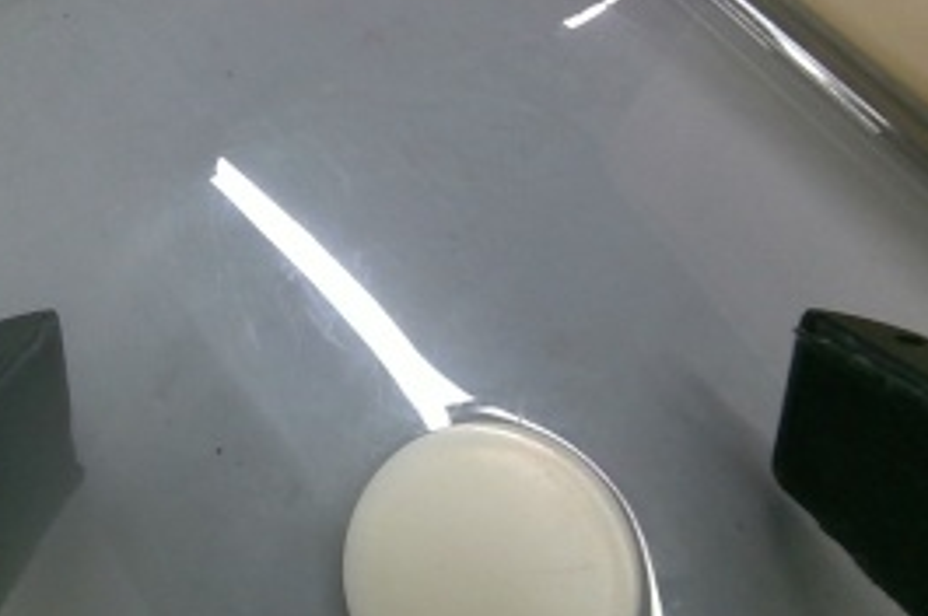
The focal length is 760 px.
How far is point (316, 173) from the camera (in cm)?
12.6
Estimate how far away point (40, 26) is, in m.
0.145
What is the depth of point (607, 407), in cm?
10.5
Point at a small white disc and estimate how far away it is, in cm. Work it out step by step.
Location: (488, 572)
Edges: (344, 565), (642, 565)
Size in pixels = 642 - 344 = 298 px
Actual size ≈ 3.5 cm
Depth = focal length · actual size / size in pixels = 760 · 3.5 / 298 = 8.9 cm
